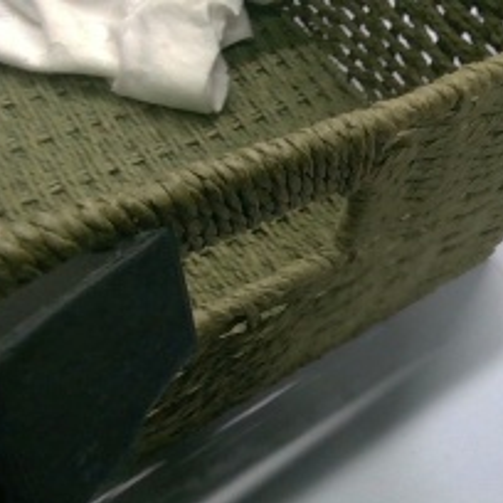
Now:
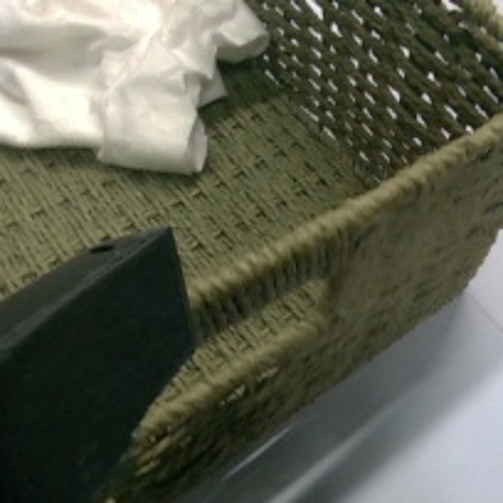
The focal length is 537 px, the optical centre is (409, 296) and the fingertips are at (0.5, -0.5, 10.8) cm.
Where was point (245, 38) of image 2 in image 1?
out of view
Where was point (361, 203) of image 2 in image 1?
[393, 105]
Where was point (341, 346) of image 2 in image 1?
[355, 292]
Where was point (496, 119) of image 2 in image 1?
out of view
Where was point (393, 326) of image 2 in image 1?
[412, 282]
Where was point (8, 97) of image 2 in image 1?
[23, 18]
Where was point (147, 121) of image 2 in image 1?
[166, 52]
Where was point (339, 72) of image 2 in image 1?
[373, 14]
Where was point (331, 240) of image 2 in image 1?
[356, 141]
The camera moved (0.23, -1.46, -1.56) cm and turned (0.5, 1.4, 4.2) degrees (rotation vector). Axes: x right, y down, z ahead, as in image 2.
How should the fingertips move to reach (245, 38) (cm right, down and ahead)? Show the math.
In image 1: out of view, so can't triangulate
Depth by eye ≈ 25.4 cm
Right of the camera = (x − centre x) × depth ÷ focal length = (245 − 409) × 25.4 ÷ 537 = -7.8 cm
Down from the camera = (y − centre y) × depth ÷ focal length = (38 − 296) × 25.4 ÷ 537 = -12.2 cm
From the fingertips = (right, down, depth) − fingertips = (-7.8, -12.2, 25.4) − (0.5, -0.5, 10.8) = (-8.3, -11.7, 14.6) cm
If I closed now, would that point be between the fingertips? no
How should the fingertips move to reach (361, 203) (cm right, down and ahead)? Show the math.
In image 1: (393, 105)
Lens distortion: small
Without the rotation = (393, 105) rotated by (-0.5, -1.4, -4.2) degrees = (366, 112)
Parallax in y = 112 − 203 = -91 px
Pixels from centre = 112 − 296 = -184 px
Depth = (focal length × move down − pixels from centre × move ahead) ÷ parallax = (537 × (-1.46) − (-184) × (-1.56)) ÷ (-91) = (-784.02 − 287.04) ÷ (-91) = -1071.06 ÷ (-91) = 11.8 cm
Right of the camera = (x − centre x) × depth ÷ focal length = (361 − 409) × 11.8 ÷ 537 = -1.1 cm
Down from the camera = (y − centre y) × depth ÷ focal length = (203 − 296) × 11.8 ÷ 537 = -2.0 cm
From the fingertips = (right, down, depth) − fingertips = (-1.1, -2.0, 11.8) − (0.5, -0.5, 10.8) = (-1.6, -1.5, 1.0) cm
If I closed now, would that point be between the fingertips? maybe
